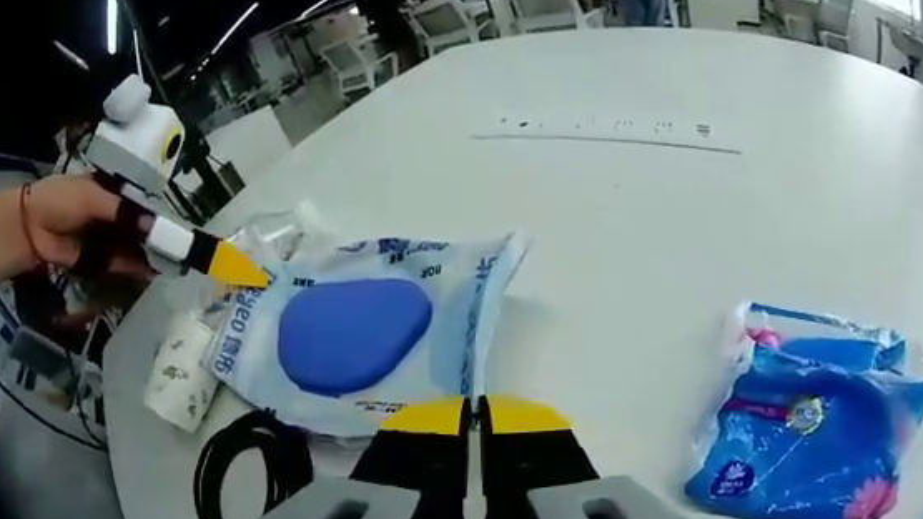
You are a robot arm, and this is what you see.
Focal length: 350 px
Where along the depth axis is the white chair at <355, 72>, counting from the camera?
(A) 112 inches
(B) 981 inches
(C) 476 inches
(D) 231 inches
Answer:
A
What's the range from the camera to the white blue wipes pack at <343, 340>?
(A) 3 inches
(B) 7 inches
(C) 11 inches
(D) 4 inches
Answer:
B
